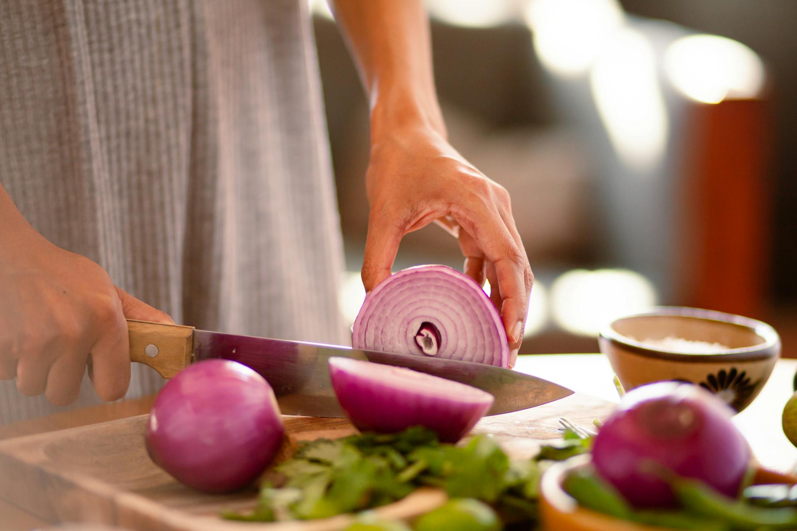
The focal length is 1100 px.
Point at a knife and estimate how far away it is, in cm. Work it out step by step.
Pixel: (312, 367)
Endpoints: (130, 344), (570, 393)
Size in pixels = sqrt((570 - 130)**2 + (393 - 344)**2) = 443 px
Real size ~ 26.8 cm
Depth = focal length * real size / size in pixels = 1100 * 26.8 / 443 = 66.5 cm
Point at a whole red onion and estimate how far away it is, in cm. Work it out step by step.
Pixel: (670, 443)
Endpoints: (592, 448), (744, 440)
Size in pixels = sqrt((744 - 592)**2 + (448 - 440)**2) = 152 px
Real size ~ 6.7 cm
Depth = focal length * real size / size in pixels = 1100 * 6.7 / 152 = 48.5 cm
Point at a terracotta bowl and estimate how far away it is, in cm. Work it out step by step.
Pixel: (693, 367)
Endpoints: (597, 340), (776, 361)
Size in pixels = sqrt((776 - 597)**2 + (361 - 340)**2) = 180 px
Real size ~ 10.9 cm
Depth = focal length * real size / size in pixels = 1100 * 10.9 / 180 = 66.6 cm
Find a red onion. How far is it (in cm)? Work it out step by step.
Pixel: (406, 399)
Endpoints: (332, 384), (482, 415)
Size in pixels = sqrt((482 - 332)**2 + (415 - 384)**2) = 153 px
Real size ~ 8.2 cm
Depth = focal length * real size / size in pixels = 1100 * 8.2 / 153 = 59.0 cm
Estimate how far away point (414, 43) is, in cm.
87.8
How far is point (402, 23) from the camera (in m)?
0.878
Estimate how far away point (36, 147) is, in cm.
77.8
